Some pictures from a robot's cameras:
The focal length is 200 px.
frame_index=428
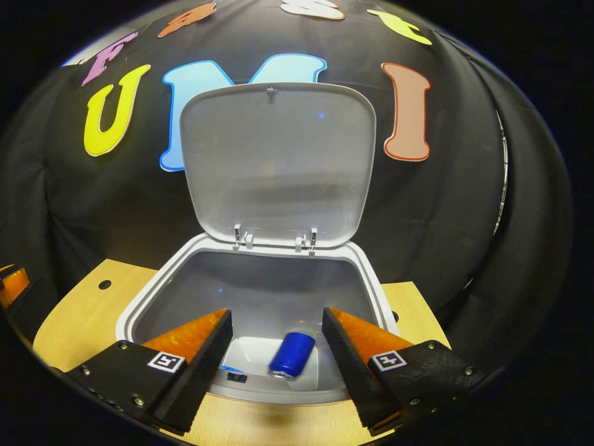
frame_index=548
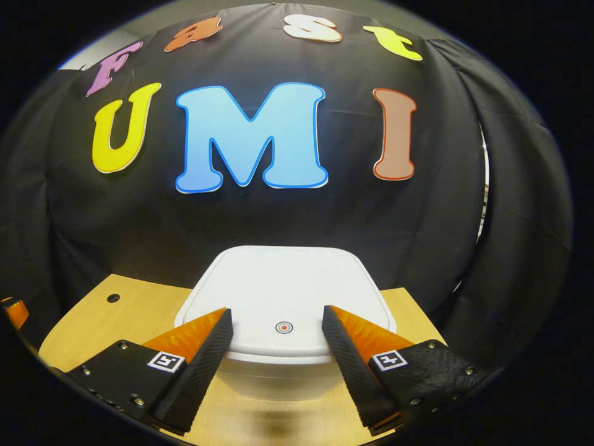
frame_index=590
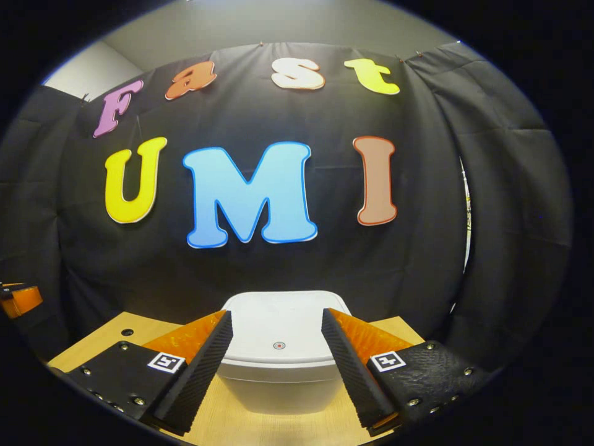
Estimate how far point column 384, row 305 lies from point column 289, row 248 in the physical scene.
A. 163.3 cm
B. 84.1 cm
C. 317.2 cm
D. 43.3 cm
D

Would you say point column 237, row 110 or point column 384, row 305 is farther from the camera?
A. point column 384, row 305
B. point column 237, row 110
A

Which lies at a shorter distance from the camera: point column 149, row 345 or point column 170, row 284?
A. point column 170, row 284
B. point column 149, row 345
B

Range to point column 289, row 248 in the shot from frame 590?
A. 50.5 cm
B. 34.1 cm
A

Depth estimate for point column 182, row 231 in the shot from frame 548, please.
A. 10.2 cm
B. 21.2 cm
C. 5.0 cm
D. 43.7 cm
D

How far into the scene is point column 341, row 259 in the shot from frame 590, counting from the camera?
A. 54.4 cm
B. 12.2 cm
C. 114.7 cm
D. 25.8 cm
A

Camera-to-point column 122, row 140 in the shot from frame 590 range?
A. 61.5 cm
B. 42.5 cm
B

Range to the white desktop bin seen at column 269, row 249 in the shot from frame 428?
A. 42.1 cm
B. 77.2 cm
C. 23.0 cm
C

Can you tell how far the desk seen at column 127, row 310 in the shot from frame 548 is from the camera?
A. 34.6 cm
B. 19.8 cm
A

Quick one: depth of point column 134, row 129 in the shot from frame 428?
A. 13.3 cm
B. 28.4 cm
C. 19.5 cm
B

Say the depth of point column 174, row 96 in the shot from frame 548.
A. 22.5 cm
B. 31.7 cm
B

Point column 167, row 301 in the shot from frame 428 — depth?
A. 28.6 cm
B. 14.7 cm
B

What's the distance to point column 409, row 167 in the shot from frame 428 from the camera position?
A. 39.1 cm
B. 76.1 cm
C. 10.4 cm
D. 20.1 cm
A

